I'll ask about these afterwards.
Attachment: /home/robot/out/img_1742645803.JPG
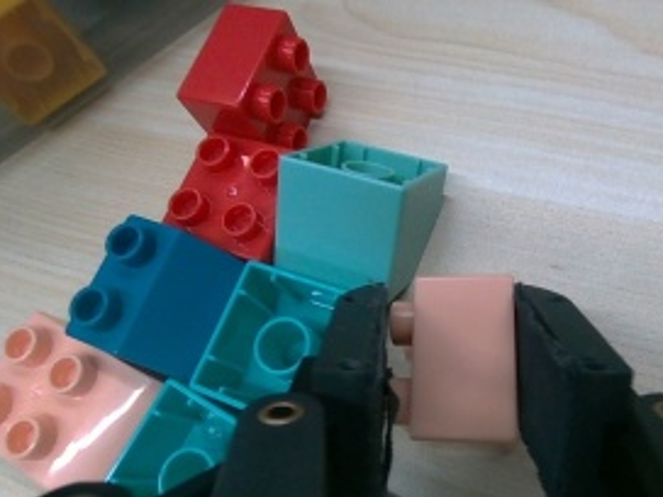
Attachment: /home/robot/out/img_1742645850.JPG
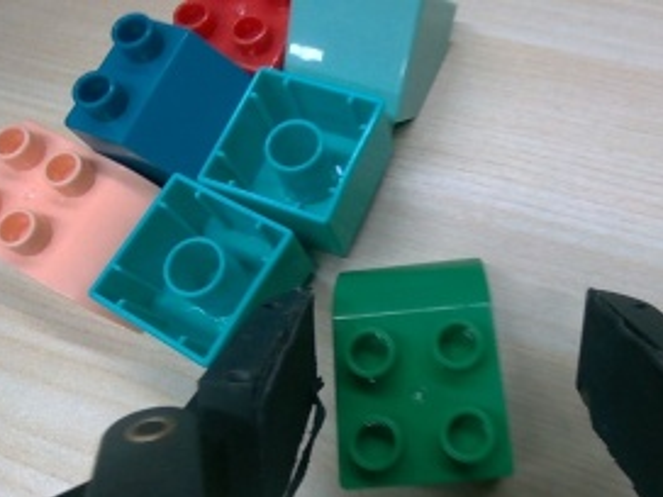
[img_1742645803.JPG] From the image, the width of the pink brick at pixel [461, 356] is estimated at 1.9 cm.
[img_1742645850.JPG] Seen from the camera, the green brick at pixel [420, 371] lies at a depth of 10.5 cm.
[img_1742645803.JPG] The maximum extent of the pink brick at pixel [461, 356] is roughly 3.0 cm.
